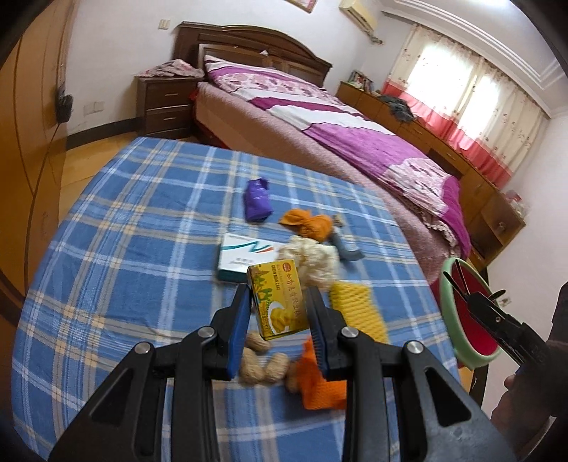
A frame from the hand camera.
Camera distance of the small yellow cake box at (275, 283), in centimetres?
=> 11.6 cm, roughly.
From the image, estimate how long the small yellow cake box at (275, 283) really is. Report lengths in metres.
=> That's around 0.041 m.
